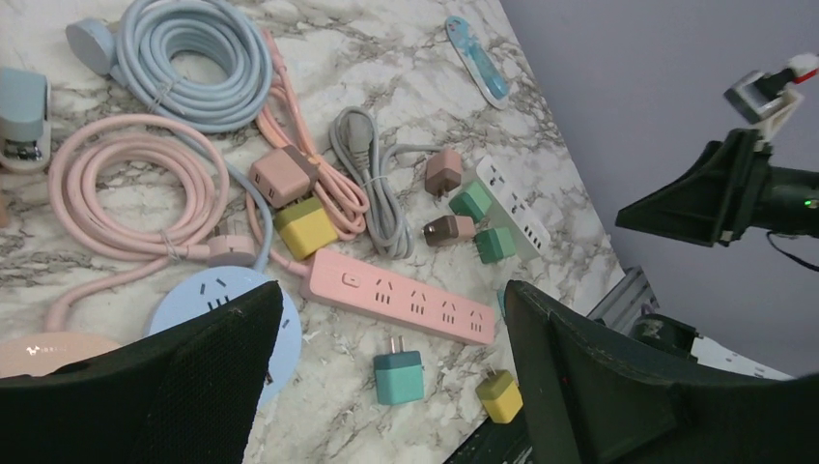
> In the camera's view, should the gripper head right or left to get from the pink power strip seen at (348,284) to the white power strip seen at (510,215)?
right
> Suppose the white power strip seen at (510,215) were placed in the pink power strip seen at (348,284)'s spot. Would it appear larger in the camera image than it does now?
yes
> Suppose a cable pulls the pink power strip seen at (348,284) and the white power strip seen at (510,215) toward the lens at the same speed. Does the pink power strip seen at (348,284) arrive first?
yes
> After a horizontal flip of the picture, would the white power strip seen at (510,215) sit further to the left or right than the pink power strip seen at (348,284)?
left
